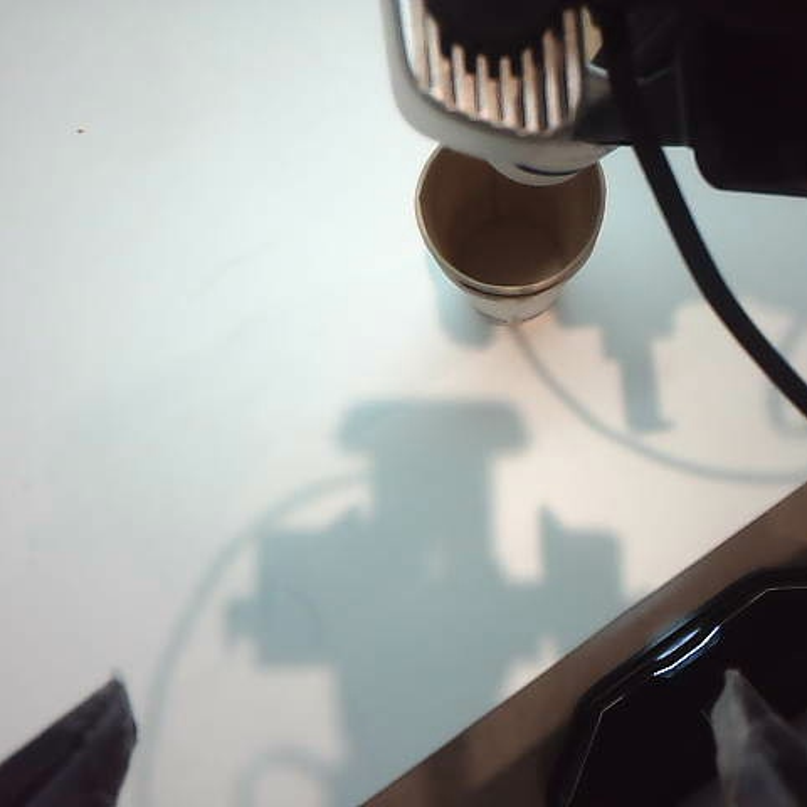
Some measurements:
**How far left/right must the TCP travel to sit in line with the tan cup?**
Right: 1 centimeter.

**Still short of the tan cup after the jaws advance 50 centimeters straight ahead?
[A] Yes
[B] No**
B

